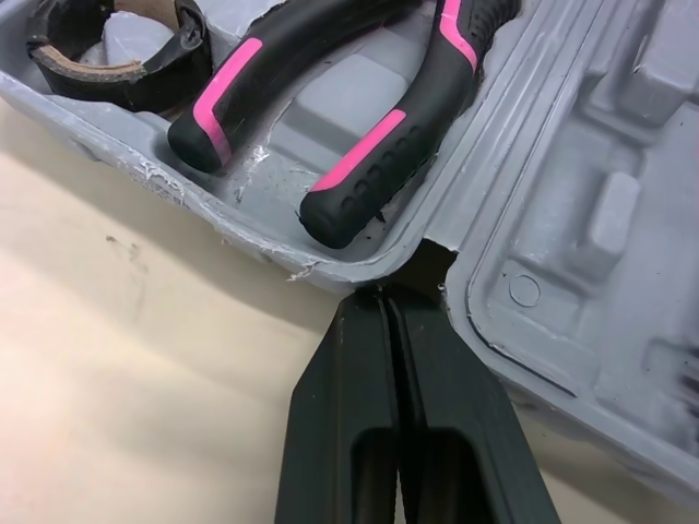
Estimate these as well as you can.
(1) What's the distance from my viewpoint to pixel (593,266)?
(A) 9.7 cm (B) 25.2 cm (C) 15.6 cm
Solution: A
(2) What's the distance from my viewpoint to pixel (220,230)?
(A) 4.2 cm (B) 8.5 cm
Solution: B
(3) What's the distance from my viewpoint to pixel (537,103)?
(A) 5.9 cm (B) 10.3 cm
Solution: B
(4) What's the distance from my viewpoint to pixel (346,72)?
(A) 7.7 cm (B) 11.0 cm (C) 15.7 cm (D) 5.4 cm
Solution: B
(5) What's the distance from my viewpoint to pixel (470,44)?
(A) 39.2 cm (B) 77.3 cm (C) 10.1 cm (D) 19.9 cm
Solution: C
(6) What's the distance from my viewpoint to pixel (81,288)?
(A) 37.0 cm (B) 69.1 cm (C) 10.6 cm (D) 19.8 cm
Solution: C
